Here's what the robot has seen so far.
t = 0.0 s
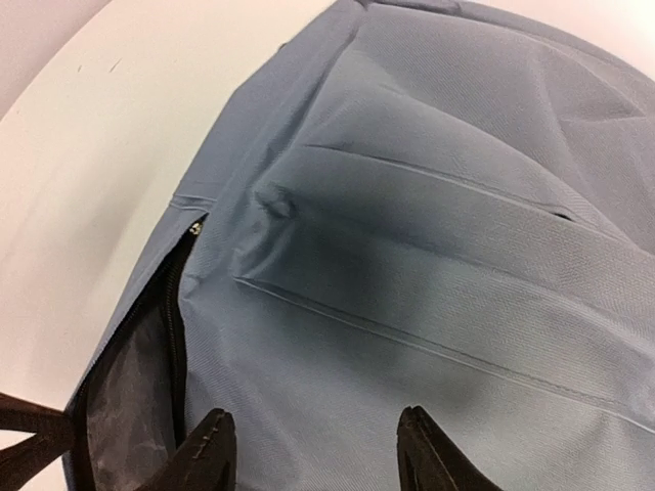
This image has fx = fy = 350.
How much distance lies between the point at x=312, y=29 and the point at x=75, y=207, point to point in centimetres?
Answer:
About 26.9 cm.
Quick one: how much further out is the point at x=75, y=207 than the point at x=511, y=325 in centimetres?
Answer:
About 7.1 cm.
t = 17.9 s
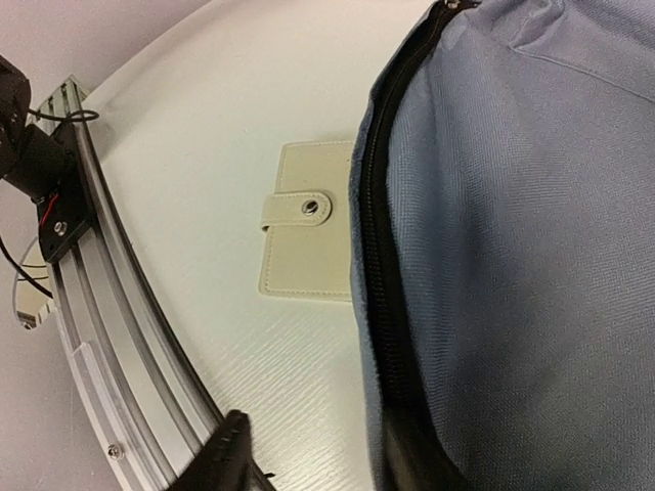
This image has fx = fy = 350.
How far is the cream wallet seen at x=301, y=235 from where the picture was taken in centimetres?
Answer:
About 21.0 cm.
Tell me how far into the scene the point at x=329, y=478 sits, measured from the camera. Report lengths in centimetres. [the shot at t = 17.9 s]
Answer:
About 16.6 cm.
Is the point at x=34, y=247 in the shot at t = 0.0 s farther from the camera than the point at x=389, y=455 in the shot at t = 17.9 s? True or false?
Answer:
True.
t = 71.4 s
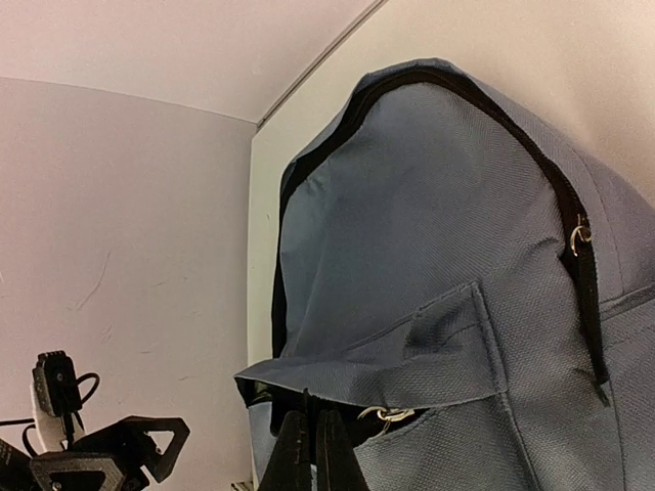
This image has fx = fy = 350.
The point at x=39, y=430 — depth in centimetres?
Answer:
About 18.9 cm.
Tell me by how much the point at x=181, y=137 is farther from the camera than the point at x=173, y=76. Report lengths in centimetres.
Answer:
About 8.4 cm.
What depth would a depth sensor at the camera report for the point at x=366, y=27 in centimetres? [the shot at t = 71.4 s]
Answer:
About 39.9 cm.
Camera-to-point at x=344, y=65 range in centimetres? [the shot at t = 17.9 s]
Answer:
About 27.6 cm.
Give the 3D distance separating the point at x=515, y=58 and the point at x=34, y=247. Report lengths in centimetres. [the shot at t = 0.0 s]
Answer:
About 45.2 cm.
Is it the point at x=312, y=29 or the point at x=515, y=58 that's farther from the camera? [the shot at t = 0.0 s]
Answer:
The point at x=312, y=29.
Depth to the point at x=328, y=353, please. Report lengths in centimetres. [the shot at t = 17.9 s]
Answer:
About 19.3 cm.
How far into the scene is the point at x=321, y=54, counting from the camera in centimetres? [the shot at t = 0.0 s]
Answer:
About 26.9 cm.
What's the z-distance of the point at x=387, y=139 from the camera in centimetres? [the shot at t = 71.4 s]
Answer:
About 23.3 cm.
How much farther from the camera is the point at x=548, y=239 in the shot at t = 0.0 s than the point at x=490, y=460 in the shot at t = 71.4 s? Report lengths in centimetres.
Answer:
6.5 cm.
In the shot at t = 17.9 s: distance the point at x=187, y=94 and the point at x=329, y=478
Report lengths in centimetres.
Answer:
About 34.6 cm.
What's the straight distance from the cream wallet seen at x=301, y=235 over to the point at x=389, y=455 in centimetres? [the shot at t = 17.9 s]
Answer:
About 14.8 cm.
